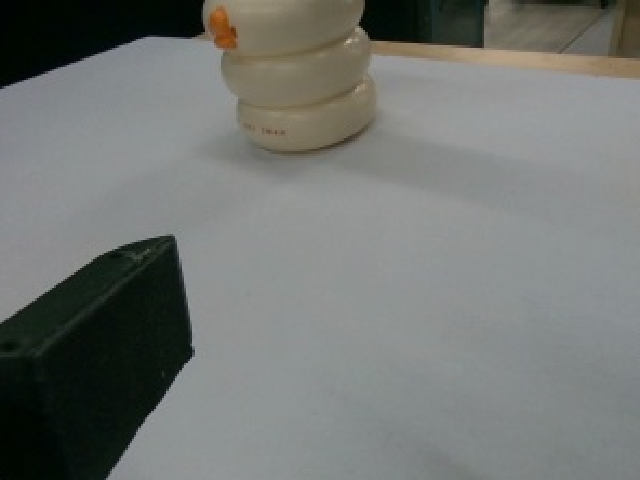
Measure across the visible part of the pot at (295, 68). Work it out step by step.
Actual span ≈ 9.6 cm
Edge pixels: (221, 75), (368, 75)
Apparent span = 368 - 221 = 147 px
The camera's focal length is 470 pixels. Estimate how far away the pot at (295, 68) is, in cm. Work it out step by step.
Depth = focal length × actual span / apparent span = 470 × 9.6 / 147 = 30.7 cm
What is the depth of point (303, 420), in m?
0.168
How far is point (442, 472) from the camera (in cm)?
14.7
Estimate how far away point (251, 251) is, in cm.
24.8
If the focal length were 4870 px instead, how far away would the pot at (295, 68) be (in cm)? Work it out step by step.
Depth = focal length × actual span / apparent span = 4870 × 9.6 / 147 = 318.0 cm
